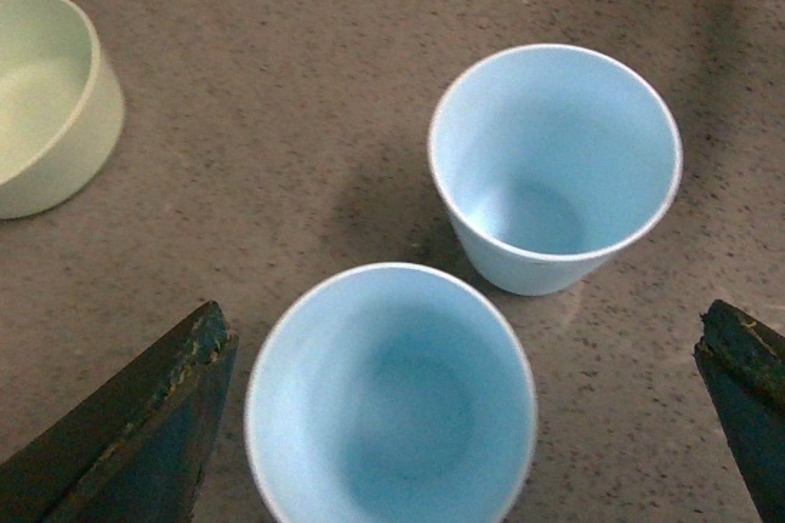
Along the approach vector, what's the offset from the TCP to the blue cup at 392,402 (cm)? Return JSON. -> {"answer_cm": 7.7}
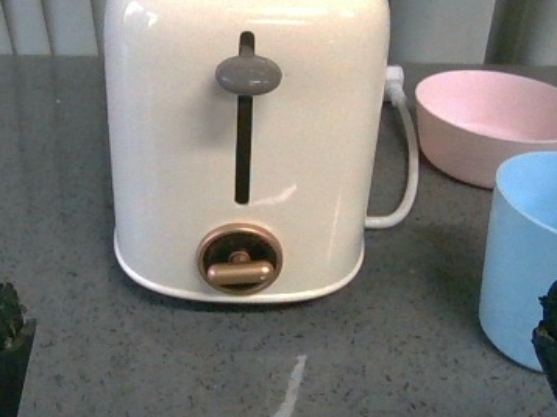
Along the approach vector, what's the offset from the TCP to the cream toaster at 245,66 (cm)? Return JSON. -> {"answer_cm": 13.8}
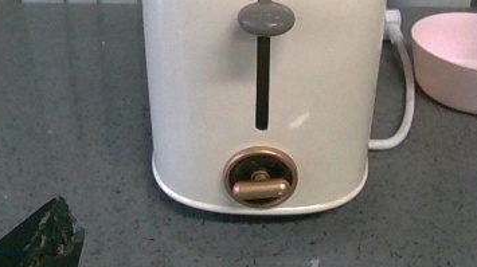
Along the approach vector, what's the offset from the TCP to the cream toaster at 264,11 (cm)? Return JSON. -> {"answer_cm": 13.7}
